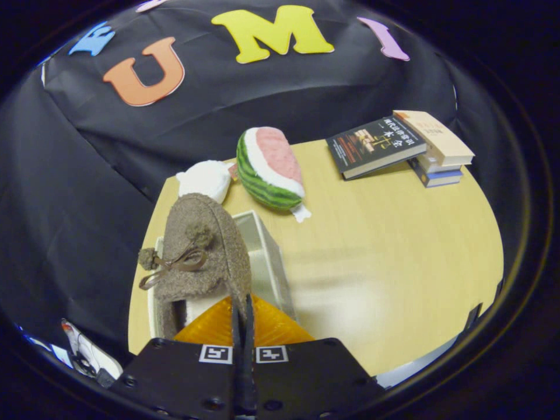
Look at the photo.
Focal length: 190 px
Let me know the depth of the table at pixel x=397, y=263. Use a full sentence. -> The distance from the camera to the table at pixel x=397, y=263 is 321 mm.
Let me check the distance from the toy watermelon slice at pixel x=272, y=169 to the table at pixel x=397, y=263. Use a full sentence. -> In the real scene, the toy watermelon slice at pixel x=272, y=169 and the table at pixel x=397, y=263 are separated by 355 mm, point to point.
Along the camera's viewing axis, how much farther is the surface at x=118, y=244 than the surface at x=249, y=153? Use a full sentence. -> With the surface at x=249, y=153 set to zero depth, the surface at x=118, y=244 sits at 254 mm.
Give an estimate of the distance between the surface at x=304, y=125 and the surface at x=118, y=244. Use a full sentence. -> Between the surface at x=304, y=125 and the surface at x=118, y=244, the distance is 1069 mm.
